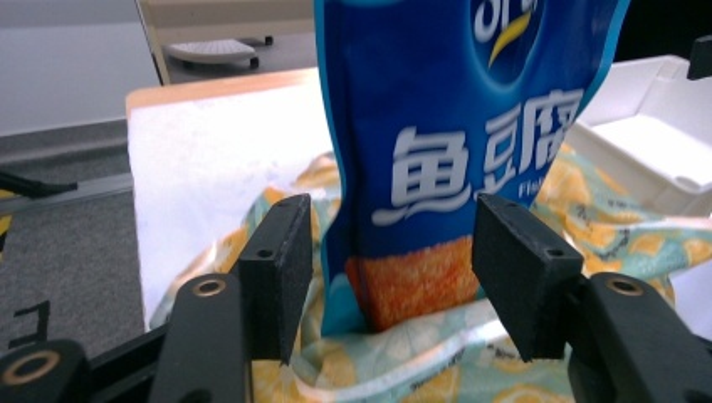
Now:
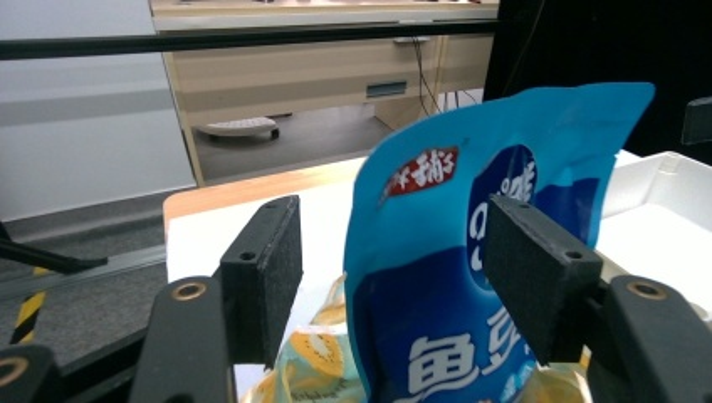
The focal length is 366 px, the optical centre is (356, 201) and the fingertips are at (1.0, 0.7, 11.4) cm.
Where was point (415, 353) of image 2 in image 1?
[401, 149]
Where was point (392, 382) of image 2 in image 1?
[371, 184]
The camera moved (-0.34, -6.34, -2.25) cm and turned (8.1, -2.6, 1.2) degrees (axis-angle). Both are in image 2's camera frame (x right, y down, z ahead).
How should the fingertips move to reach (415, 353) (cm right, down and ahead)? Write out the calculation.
Same point in image 1: (401, 149)
Lens distortion: small
With the camera's turn undone = (401, 149) rotated by (-8.1, 2.6, -1.2) degrees = (417, 200)
Shift in y = 200 - 353 = -153 px
Pixels from centre = 200 - 201 = -1 px
Depth = (focal length · move down - pixels from centre · move ahead) / shift = (366 · (-6.34) - (-1) · (-2.25)) / (-153) = (-2320.44 - 2.25) / (-153) = -2322.69 / (-153) = 15.2 cm
Right of the camera = (x - centre x) · depth / focal length = (415 - 356) · 15.2 / 366 = 2.5 cm
Down from the camera = (y - centre y) · depth / focal length = (353 - 201) · 15.2 / 366 = 6.3 cm
Offset = (right, down, depth) - fingertips = (2.5, 6.3, 15.2) - (1.0, 0.7, 11.4) = (1.5, 5.6, 3.8) cm
Is that point where the fingertips would close? no
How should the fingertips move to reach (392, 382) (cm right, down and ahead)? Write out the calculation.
Same point in image 1: (371, 184)
Lens distortion: small
With the camera's turn undone = (371, 184) rotated by (-8.1, 2.6, -1.2) degrees = (388, 235)
Shift in y = 235 - 382 = -147 px
Pixels from centre = 235 - 201 = 34 px
Depth = (focal length · move down - pixels from centre · move ahead) / shift = (366 · (-6.34) - 34 · (-2.25)) / (-147) = (-2320.44 - (-76.5)) / (-147) = -2243.94 / (-147) = 15.3 cm
Right of the camera = (x - centre x) · depth / focal length = (392 - 356) · 15.3 / 366 = 1.5 cm
Down from the camera = (y - centre y) · depth / focal length = (382 - 201) · 15.3 / 366 = 7.6 cm
Offset = (right, down, depth) - fingertips = (1.5, 7.6, 15.3) - (1.0, 0.7, 11.4) = (0.5, 6.9, 3.9) cm
Is that point where the fingertips would close? no
